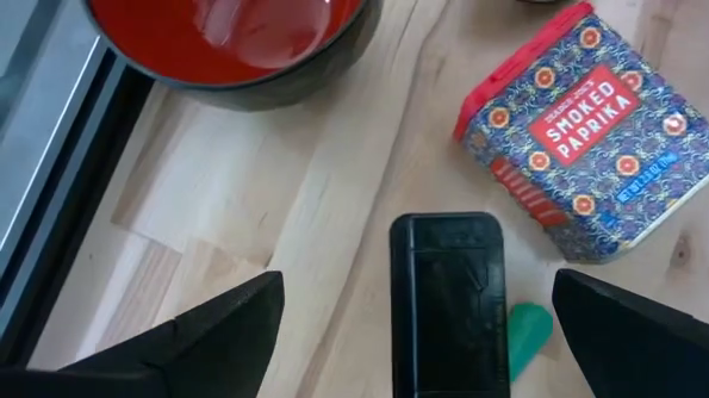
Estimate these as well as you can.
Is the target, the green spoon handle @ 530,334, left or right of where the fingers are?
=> I'm going with right.
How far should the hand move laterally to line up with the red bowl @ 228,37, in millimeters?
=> From here, 77 millimeters left.
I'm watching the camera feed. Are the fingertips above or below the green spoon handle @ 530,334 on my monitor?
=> In the frame, the fingertips are above the green spoon handle @ 530,334.
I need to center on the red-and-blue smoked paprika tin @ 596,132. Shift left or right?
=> Right, no doubt.
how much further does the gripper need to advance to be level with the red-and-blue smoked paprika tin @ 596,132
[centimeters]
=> 4.8 centimeters or so.
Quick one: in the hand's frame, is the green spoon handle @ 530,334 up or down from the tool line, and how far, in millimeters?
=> Move 53 millimeters down.
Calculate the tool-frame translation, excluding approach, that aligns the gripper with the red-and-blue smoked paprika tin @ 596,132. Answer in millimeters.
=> Shift 68 millimeters right and 37 millimeters up.
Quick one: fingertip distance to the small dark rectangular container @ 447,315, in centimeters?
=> I estimate 1.2 centimeters.
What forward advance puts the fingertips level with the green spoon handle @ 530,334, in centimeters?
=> Something like 4.9 centimeters.
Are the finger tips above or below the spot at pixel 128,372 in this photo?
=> The finger tips appear above the spot at pixel 128,372 in the photo.
